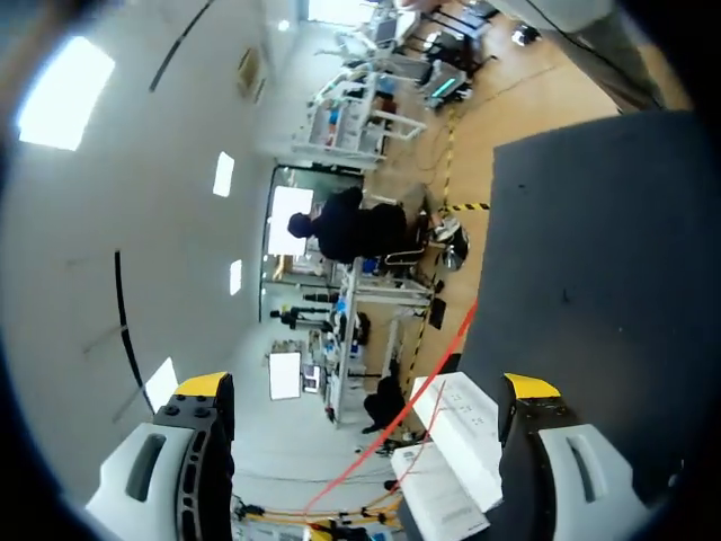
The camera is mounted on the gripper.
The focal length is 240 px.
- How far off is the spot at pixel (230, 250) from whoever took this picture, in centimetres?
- 381.6 cm
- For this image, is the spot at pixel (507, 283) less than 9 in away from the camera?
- no
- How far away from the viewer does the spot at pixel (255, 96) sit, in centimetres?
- 289.4 cm
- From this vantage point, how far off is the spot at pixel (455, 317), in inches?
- 66.6 in
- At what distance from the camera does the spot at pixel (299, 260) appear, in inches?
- 236.3 in
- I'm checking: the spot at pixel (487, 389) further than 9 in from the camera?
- yes
